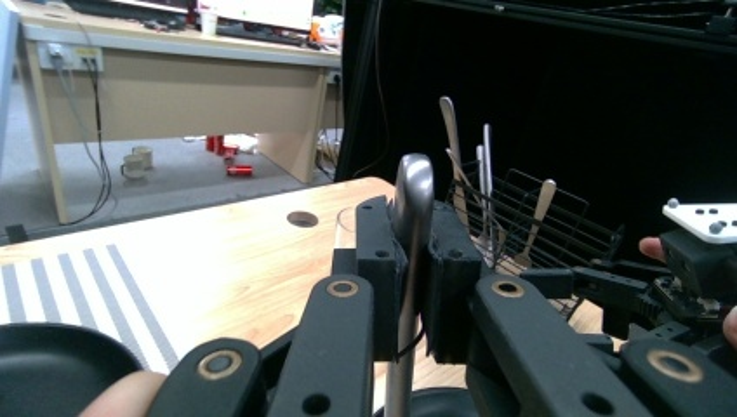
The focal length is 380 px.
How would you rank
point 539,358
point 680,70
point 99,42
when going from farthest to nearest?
point 99,42
point 680,70
point 539,358

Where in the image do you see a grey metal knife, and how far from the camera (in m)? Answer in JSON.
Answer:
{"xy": [414, 197], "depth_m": 0.086}

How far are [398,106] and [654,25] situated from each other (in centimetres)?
94.4

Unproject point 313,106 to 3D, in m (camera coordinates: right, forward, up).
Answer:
(-0.291, 2.036, 0.548)

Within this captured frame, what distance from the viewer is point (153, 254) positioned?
44.9cm

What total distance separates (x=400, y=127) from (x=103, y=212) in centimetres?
133.0

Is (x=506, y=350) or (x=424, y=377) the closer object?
(x=506, y=350)

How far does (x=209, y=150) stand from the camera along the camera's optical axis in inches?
94.71

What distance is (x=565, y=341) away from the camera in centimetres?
5.9

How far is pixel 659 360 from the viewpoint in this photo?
0.184 ft

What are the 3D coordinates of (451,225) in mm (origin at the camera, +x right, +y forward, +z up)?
(21, 97, -4)

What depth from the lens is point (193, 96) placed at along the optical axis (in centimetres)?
157.6

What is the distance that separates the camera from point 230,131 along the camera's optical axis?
177.5 cm

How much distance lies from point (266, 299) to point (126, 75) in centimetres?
136.0

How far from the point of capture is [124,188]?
5.887 ft

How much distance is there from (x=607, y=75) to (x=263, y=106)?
142.0cm

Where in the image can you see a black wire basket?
[555,226]

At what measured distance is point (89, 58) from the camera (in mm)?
1270

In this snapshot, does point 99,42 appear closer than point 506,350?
No
